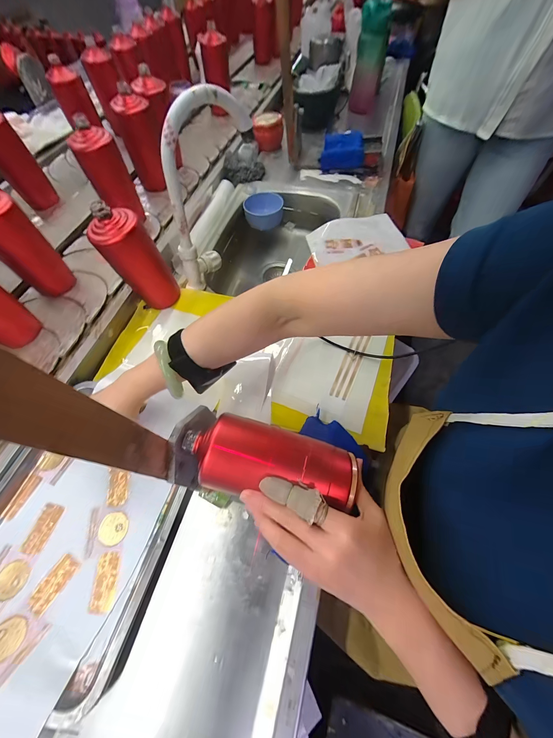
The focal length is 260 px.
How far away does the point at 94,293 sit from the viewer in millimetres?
543

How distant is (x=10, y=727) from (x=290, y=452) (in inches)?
15.46

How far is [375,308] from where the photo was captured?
0.232 meters

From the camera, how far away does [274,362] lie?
1.566ft

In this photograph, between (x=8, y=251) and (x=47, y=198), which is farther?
(x=47, y=198)

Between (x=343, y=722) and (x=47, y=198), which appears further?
(x=47, y=198)

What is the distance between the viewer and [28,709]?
0.273 metres

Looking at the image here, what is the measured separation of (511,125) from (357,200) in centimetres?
40.8

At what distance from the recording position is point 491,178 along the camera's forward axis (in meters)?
0.773

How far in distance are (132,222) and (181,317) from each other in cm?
17.9

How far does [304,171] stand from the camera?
812 mm

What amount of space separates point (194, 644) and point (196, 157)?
1072mm

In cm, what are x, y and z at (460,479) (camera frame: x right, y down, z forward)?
(14.5, 8.7, 20.7)

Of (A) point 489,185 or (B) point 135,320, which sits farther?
(A) point 489,185

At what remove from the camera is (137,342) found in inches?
20.42

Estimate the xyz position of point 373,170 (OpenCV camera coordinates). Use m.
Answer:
(0.300, -0.613, 0.811)

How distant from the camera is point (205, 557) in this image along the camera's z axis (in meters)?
0.346

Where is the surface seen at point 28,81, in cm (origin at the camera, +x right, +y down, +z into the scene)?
(-89.0, -103.0, 94.1)

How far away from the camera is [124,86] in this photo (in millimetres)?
569

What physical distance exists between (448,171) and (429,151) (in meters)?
0.135

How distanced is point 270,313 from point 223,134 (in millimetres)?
996

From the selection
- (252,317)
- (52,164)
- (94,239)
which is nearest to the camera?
(252,317)

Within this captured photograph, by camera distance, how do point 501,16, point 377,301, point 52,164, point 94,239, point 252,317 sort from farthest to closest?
point 52,164 → point 501,16 → point 94,239 → point 252,317 → point 377,301
